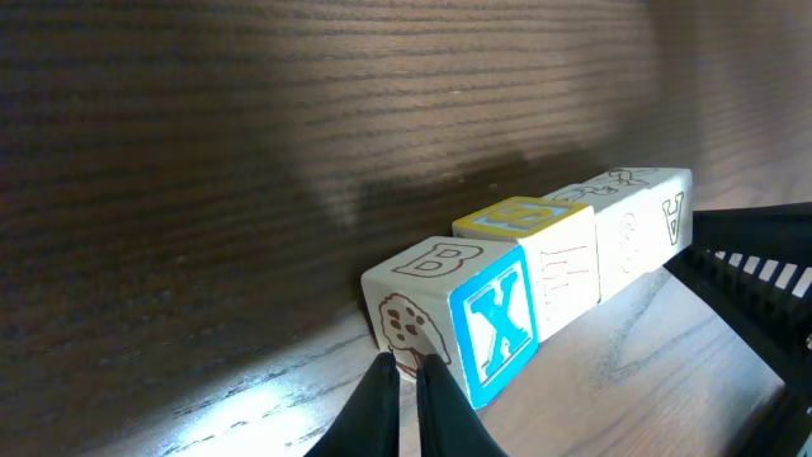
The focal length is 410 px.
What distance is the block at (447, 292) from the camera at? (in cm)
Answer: 8.5
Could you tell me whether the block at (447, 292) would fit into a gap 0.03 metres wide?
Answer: no
